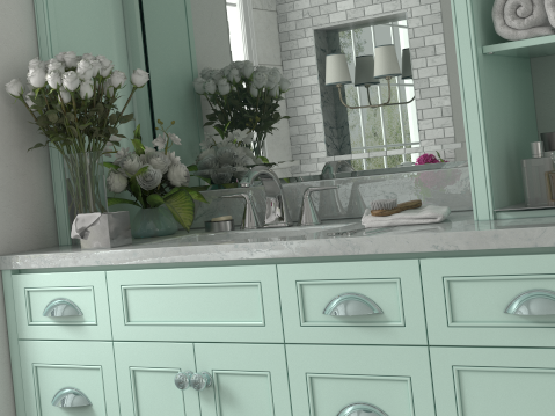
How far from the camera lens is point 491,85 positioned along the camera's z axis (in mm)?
2785

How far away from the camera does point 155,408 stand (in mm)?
3001

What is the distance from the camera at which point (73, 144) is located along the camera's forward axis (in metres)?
3.54

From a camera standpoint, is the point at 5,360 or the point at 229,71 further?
the point at 229,71

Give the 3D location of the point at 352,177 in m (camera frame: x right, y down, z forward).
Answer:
(0.24, -0.10, 3.39)

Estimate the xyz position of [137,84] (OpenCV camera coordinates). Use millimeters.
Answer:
(-460, -407, 3333)

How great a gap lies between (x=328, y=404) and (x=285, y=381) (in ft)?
0.43

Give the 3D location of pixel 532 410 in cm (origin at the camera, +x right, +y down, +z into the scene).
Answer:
(58, 46, 243)

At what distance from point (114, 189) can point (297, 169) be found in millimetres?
624

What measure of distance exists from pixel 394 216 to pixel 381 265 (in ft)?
1.05

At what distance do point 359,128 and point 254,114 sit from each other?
41cm

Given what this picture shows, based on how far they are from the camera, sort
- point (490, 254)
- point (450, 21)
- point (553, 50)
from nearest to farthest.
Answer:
point (490, 254), point (553, 50), point (450, 21)

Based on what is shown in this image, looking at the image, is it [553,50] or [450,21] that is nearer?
[553,50]

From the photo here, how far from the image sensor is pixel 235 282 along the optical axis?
2810mm

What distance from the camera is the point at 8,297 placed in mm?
3278

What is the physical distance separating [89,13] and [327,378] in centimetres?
170

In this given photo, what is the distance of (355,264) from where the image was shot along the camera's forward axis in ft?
8.59

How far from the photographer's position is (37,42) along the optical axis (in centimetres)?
350

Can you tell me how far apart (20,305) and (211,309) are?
745 millimetres

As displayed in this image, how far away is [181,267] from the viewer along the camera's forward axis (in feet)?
9.69

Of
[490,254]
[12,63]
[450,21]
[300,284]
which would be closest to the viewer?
[490,254]

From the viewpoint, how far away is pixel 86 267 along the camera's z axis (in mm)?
3143

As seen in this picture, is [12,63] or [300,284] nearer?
[300,284]
